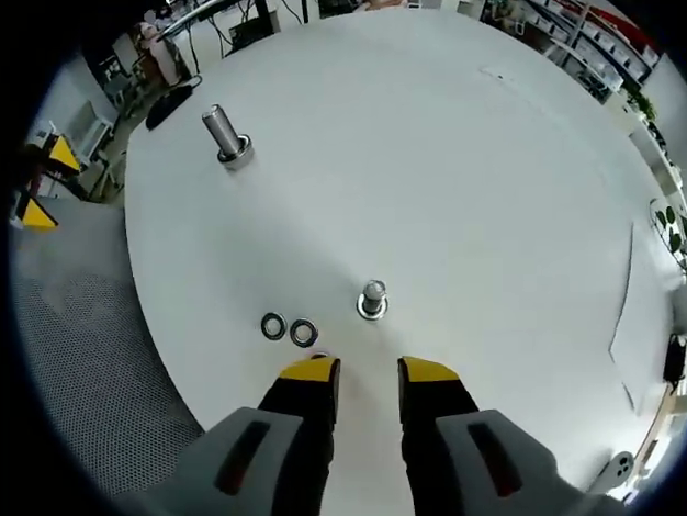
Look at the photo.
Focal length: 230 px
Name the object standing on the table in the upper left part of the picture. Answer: A metal bolt
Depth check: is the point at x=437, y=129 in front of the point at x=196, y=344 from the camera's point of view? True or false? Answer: false
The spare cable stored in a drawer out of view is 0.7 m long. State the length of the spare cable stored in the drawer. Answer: 0.7 m
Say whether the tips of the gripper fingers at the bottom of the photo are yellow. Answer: Yes, they are yellow.
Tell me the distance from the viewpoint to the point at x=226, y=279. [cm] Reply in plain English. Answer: I'd say 16.4 cm.
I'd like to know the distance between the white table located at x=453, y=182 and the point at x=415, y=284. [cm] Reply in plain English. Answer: Close to 9.5 cm.
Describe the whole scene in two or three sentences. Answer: A gripper with yellow-tipped black fingers is held over a white table with a curved-looking edge, seen through a wide-angle lens. Some small metal hardware, including bolt-like pieces and rings, lies on the tabletop. Around the table is a cluttered room with shelves and some greenery.
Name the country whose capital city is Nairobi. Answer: Kenya
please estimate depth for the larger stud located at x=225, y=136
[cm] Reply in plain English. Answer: It's about 16.2 cm away.
